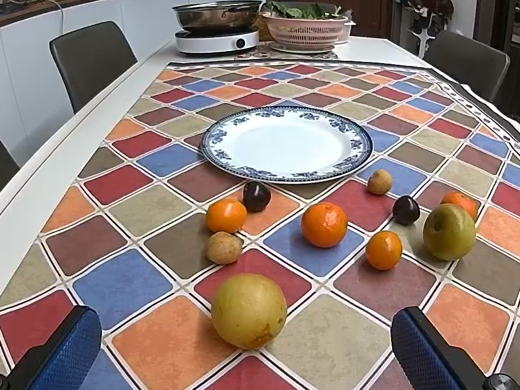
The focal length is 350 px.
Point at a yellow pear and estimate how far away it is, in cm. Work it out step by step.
Location: (249, 311)
Edges: (249, 273), (249, 350)
Span in pixels = 350 - 273 = 77 px
Physical span ≈ 4.8 cm
Distance = focal length * physical span / span in pixels = 350 * 4.8 / 77 = 21.8 cm
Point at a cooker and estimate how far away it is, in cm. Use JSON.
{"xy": [217, 42], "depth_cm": 87.1}
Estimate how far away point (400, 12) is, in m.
2.029
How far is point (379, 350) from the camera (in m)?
0.213
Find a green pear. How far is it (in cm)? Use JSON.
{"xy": [449, 230], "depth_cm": 25.4}
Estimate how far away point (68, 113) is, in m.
1.354
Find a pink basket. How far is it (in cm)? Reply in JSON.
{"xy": [307, 31], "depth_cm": 84.0}
